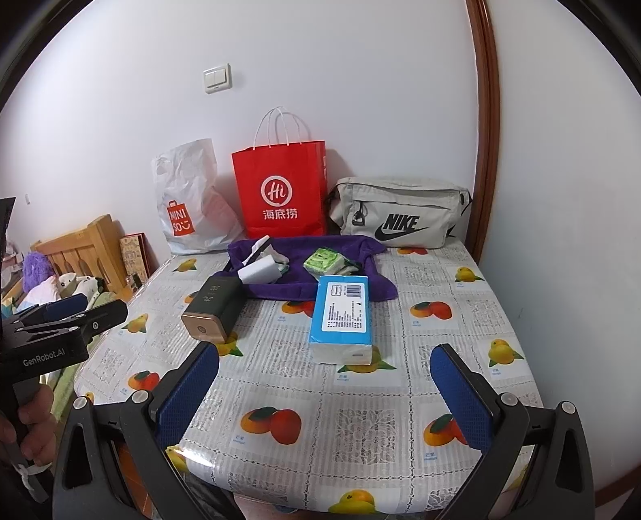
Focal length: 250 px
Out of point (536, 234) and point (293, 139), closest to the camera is point (536, 234).
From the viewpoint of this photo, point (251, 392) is 32.3 centimeters away.
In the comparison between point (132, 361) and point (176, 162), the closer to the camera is point (132, 361).
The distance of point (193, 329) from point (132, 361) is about 16.1 centimeters.
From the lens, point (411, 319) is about 42.8 centimeters away.
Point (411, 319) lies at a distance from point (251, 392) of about 30.1 centimeters.
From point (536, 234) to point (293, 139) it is 71.0 centimeters.
